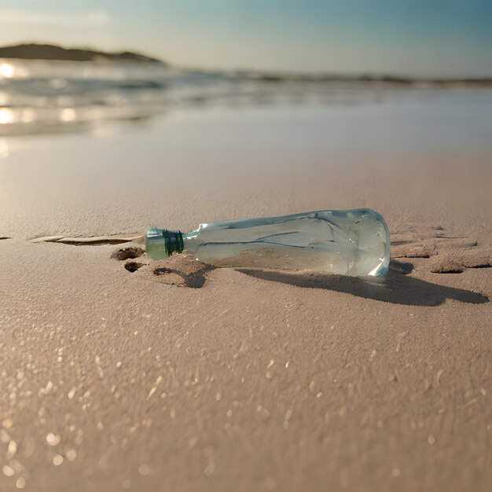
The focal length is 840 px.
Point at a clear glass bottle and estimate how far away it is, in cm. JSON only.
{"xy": [287, 241], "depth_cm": 75.2}
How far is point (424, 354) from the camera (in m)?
0.60
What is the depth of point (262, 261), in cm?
74.3
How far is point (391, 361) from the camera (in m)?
0.59
